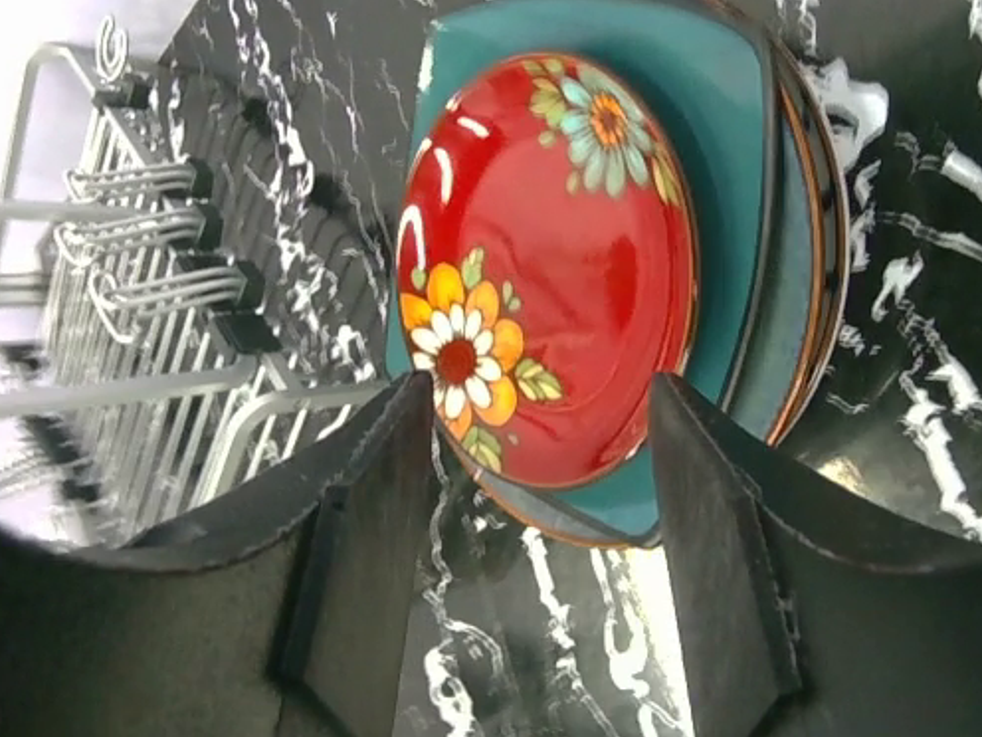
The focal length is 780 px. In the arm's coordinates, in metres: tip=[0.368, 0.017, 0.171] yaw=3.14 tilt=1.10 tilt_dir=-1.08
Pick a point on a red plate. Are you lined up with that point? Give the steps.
Red plate: at (547, 228)
Where the gripper would land if it went straight down: (788, 360)
Offset right in the picture ≈ -0.094 m
Offset up in the picture ≈ 0.046 m
Picture right, in the arm's axes = (cos(yaw), sin(yaw)) = (cos(3.14), sin(3.14)) = (-1.000, 0.002)
Picture up, in the arm's axes = (-sin(yaw), cos(yaw)) = (-0.002, -1.000)
Move = offset right * picture right + offset up * picture up = -0.094 * (-1.000, 0.002) + 0.046 * (-0.002, -1.000) = (0.094, -0.046) m
Goal = tip + move = (0.368, 0.017) + (0.094, -0.046) = (0.462, -0.029) m
Distance to move = sqrt(0.094^2 + (-0.046)^2) = 0.105 m
Lined up (within 0.02 m)? 0.105 >= 0.02, so no
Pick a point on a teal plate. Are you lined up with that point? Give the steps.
Teal plate: at (705, 84)
Where the gripper would land if it went straight down: (788, 360)
Offset right in the picture ≈ -0.019 m
Offset up in the picture ≈ 0.083 m
Picture right, in the arm's axes = (cos(yaw), sin(yaw)) = (cos(3.14), sin(3.14)) = (-1.000, 0.002)
Picture up, in the arm's axes = (-sin(yaw), cos(yaw)) = (-0.002, -1.000)
Move = offset right * picture right + offset up * picture up = -0.019 * (-1.000, 0.002) + 0.083 * (-0.002, -1.000) = (0.019, -0.083) m
Goal = tip + move = (0.368, 0.017) + (0.019, -0.083) = (0.387, -0.066) m
Distance to move = sqrt(0.019^2 + (-0.083)^2) = 0.085 m
Lined up (within 0.02 m)? 0.085 >= 0.02, so no
